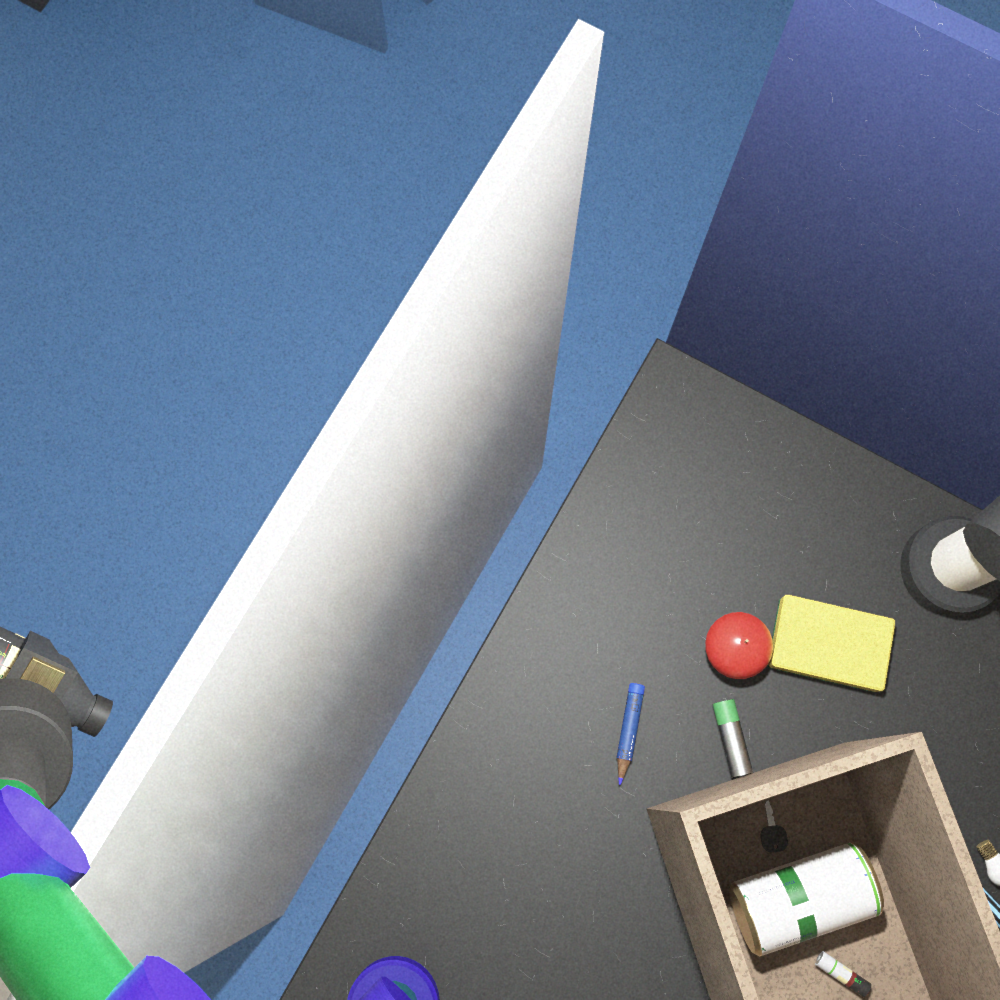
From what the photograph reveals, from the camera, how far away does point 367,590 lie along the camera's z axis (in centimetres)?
113.6

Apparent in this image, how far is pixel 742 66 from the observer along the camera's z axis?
2.21 metres

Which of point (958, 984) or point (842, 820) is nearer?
point (958, 984)

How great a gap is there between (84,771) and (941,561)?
4.438 ft

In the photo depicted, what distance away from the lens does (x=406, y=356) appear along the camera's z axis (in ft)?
2.71

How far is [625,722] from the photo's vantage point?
117.9 cm

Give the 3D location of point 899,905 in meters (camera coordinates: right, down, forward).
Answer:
(0.364, 0.370, 1.139)

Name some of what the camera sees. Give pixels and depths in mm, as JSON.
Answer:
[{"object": "can", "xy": [806, 898], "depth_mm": 1090}, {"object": "battery", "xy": [843, 974], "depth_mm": 1124}]

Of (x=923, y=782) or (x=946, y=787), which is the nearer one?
(x=923, y=782)

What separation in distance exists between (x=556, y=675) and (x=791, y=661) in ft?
0.73

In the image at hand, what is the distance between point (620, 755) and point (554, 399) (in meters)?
0.99

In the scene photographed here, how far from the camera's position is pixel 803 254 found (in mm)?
1263

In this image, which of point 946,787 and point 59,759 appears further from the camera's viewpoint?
point 946,787

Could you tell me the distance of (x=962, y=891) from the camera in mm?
963

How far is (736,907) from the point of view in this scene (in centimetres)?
112.3

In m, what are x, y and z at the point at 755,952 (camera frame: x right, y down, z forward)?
(0.225, 0.398, 1.100)

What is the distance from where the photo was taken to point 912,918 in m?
1.11

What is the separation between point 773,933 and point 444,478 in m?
0.51
